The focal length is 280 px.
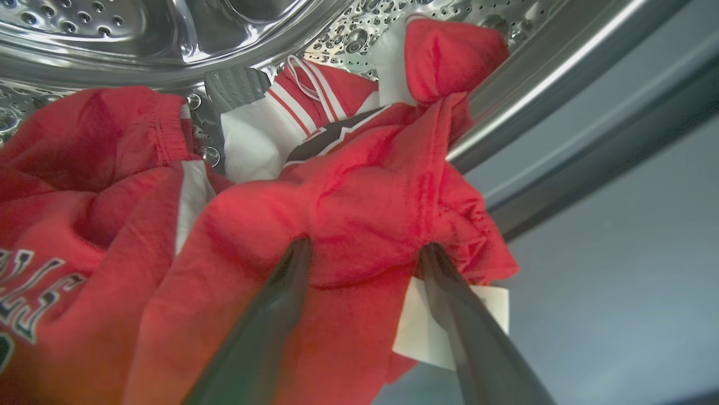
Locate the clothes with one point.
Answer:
[348, 191]

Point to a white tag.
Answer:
[418, 326]

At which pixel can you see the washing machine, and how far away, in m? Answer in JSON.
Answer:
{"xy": [169, 34], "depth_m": 0.216}

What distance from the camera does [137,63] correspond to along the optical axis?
22.1 cm

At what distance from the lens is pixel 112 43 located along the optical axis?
207 millimetres

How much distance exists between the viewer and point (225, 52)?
0.775 feet
